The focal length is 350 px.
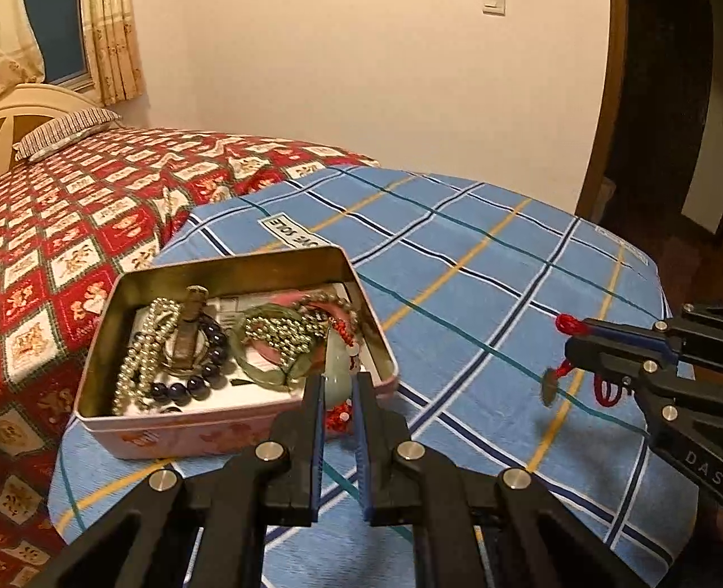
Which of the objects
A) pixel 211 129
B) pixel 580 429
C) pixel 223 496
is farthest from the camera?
pixel 211 129

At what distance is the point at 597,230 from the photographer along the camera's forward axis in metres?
0.40

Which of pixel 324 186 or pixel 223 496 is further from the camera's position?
pixel 324 186

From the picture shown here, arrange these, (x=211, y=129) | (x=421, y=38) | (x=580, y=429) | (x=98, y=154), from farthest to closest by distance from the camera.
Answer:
(x=211, y=129), (x=421, y=38), (x=98, y=154), (x=580, y=429)

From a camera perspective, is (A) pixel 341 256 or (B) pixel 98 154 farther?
(B) pixel 98 154

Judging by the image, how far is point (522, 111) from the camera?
1060 millimetres

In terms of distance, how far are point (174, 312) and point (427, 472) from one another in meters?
0.23

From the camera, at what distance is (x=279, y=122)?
172.4 centimetres

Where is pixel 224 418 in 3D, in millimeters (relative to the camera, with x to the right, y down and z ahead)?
(-72, 66, 165)

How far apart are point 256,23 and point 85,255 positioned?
5.786 ft

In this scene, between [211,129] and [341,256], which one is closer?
[341,256]

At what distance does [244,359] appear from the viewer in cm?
22.9

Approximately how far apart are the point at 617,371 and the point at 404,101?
1450mm

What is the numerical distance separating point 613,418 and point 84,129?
207.8 centimetres

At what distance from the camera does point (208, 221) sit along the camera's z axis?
367 mm

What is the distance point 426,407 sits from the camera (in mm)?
224

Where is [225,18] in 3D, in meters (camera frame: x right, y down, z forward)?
(-0.762, -1.637, 1.447)

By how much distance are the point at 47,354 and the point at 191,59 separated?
7.933 feet

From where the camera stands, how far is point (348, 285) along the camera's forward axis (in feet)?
0.94

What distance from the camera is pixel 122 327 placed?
234mm

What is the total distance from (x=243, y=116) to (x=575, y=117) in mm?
1802

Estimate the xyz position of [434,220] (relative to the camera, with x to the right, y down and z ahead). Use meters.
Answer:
(0.090, -0.090, 0.411)

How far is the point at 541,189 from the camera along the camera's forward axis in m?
1.19
